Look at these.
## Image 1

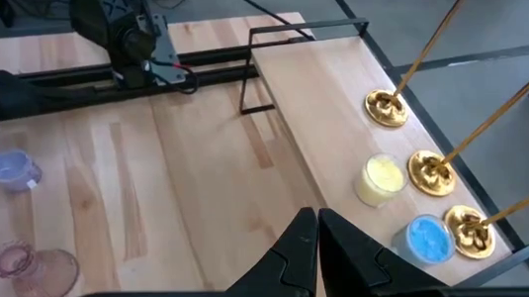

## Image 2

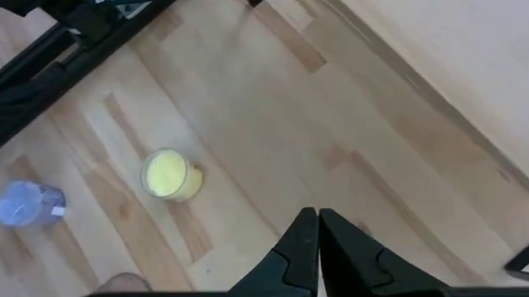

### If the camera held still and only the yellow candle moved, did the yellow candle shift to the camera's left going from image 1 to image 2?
yes

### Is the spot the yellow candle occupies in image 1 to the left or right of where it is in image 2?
right

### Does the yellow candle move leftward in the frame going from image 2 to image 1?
no

